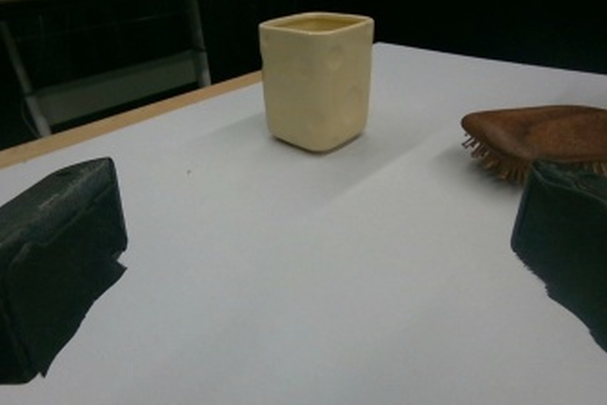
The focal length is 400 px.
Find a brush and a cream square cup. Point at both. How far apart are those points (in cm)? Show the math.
Brush: at (586, 137), depth ≈ 30.4 cm
Cream square cup: at (315, 46), depth ≈ 31.0 cm
Offset across the image ≈ 22.2 cm
Depth offset = 31.0 - 30.4 = 0.6 cm
Distance = √(offset across the image² + depth offset²) = √(22.2² + 0.6²) = 22.2 cm
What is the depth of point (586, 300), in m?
0.071
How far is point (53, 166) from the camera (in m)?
0.375
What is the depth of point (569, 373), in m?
0.181
